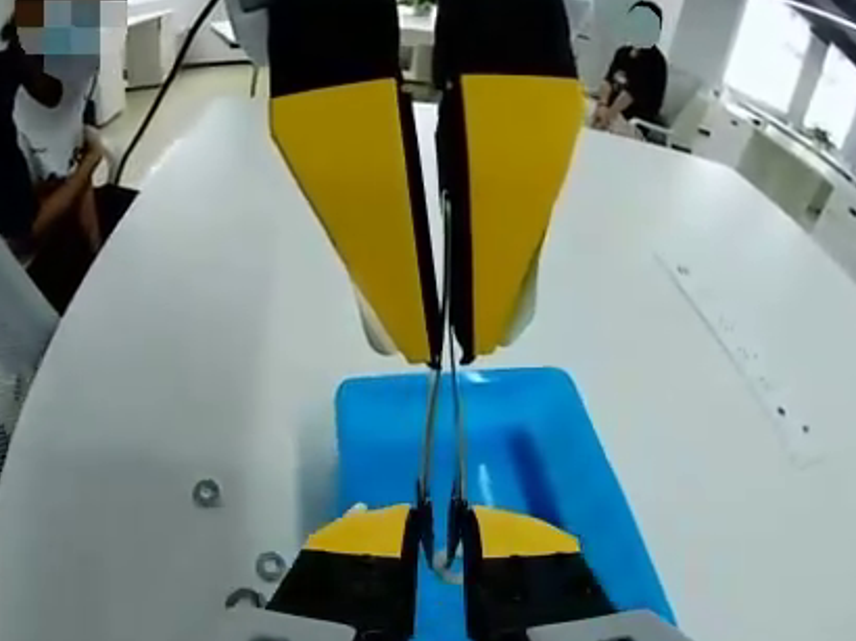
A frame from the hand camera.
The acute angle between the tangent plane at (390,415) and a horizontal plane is 87°.
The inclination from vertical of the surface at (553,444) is 10°.
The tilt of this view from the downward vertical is 47°.
